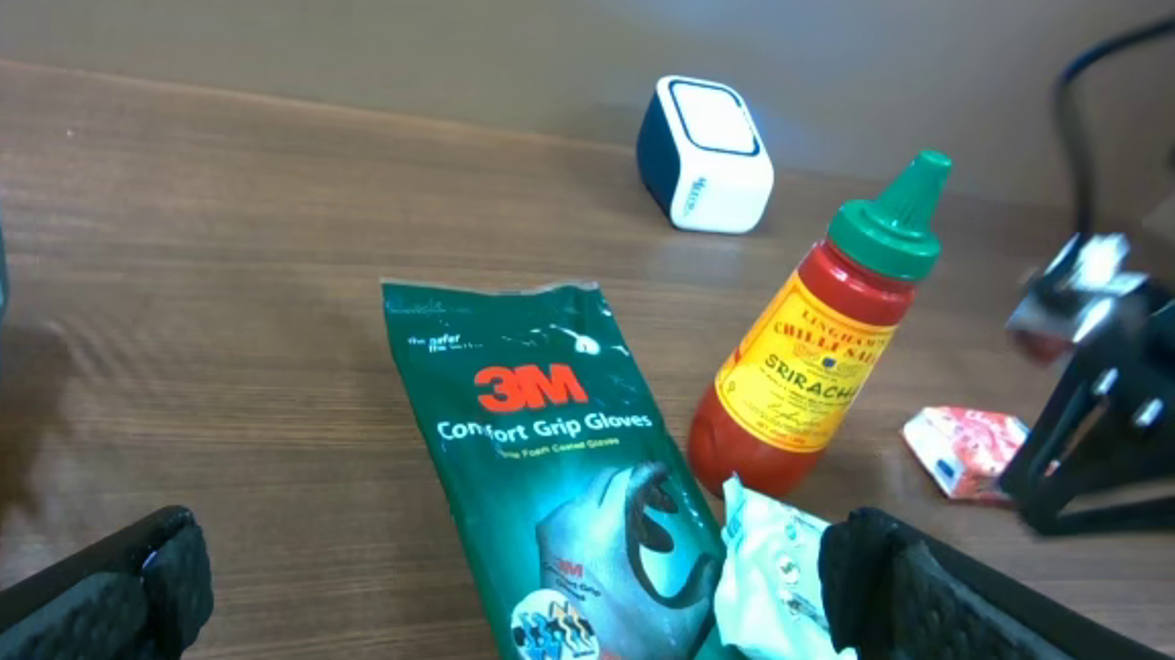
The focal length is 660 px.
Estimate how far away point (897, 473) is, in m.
0.378
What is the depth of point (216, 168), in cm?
46.3
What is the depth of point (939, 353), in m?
0.495
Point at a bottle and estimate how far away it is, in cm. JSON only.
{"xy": [793, 375], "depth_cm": 29.5}
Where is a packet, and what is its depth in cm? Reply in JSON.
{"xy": [579, 510], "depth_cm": 28.2}
